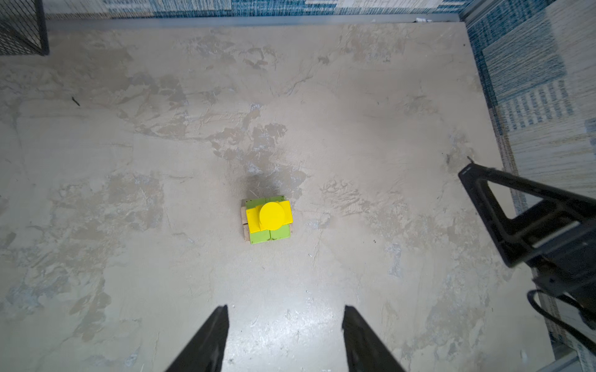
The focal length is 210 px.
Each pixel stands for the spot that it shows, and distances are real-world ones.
- Euclidean distance pixel <318, 336> to pixel <117, 122>: 439 mm
- lens-to-pixel <417, 271> distance: 383 mm
- range to pixel <417, 221>: 396 mm
- depth reading for pixel <71, 277>: 280 mm
